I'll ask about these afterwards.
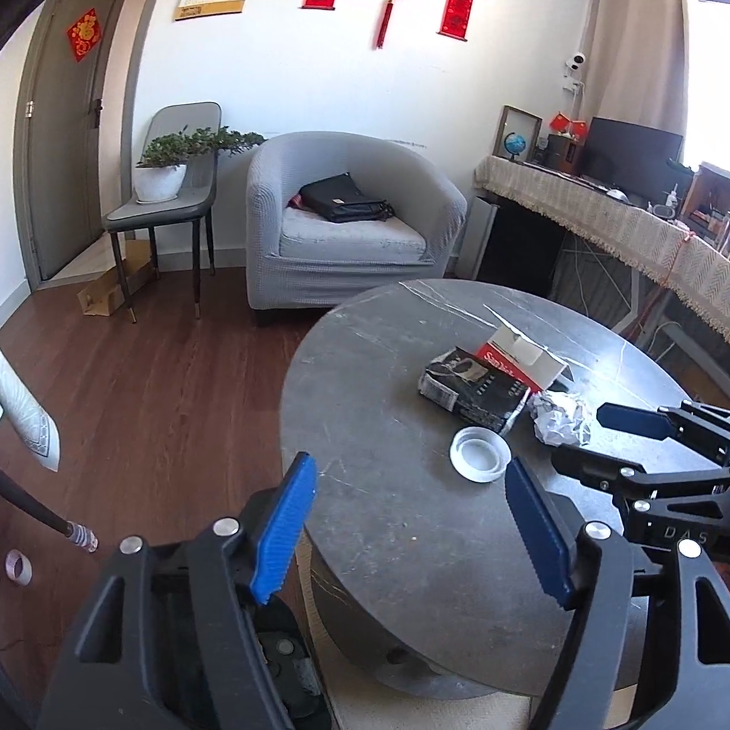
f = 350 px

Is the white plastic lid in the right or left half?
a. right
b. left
a

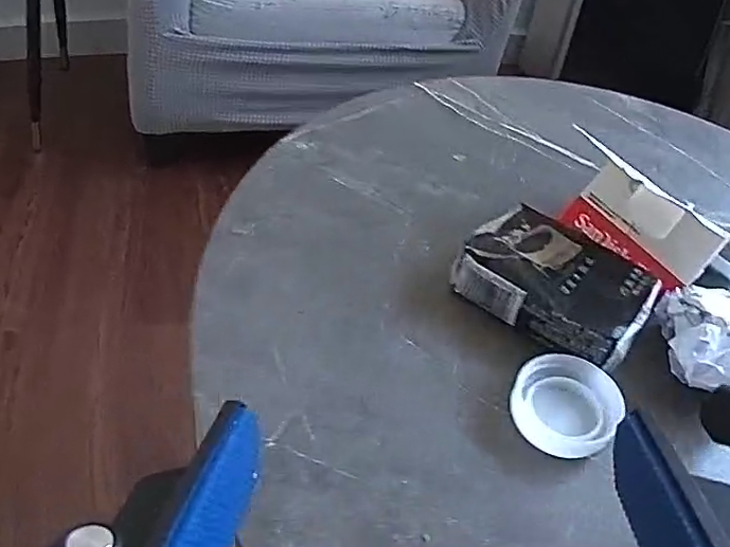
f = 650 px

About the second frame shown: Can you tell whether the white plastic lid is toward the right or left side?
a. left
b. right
b

